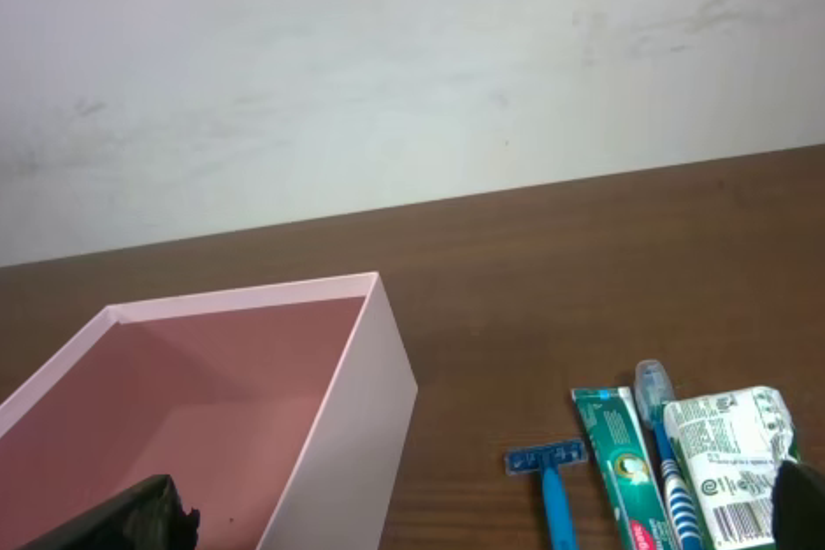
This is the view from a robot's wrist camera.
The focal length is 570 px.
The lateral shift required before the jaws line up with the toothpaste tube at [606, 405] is 8.3 cm right.
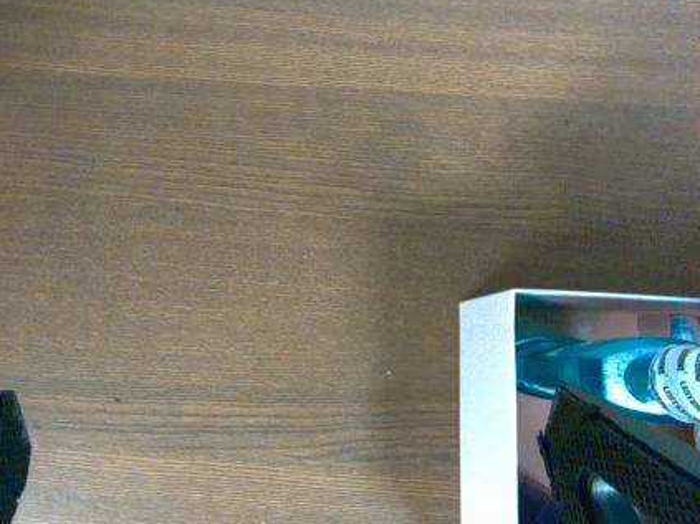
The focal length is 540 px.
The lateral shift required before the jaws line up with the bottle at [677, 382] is 16.3 cm right.
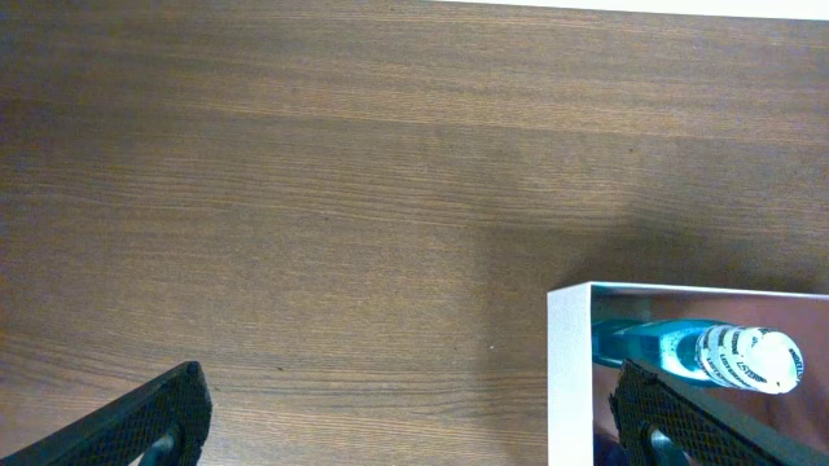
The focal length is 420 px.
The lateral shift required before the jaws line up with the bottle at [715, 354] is 16.3 cm right.
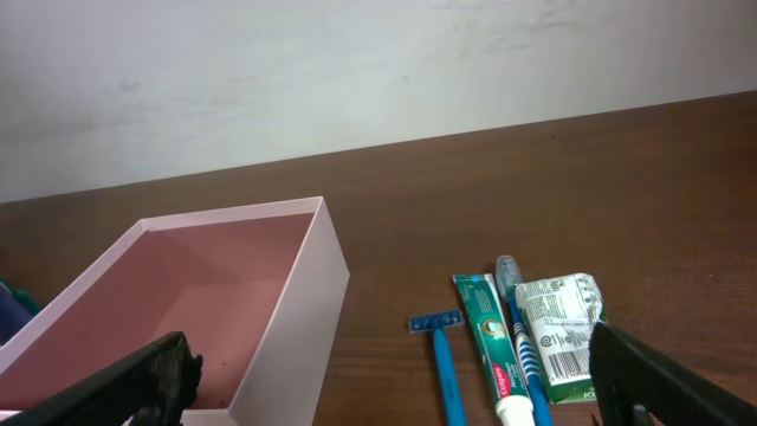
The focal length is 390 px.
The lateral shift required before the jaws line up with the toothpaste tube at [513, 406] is 7.9 cm right.
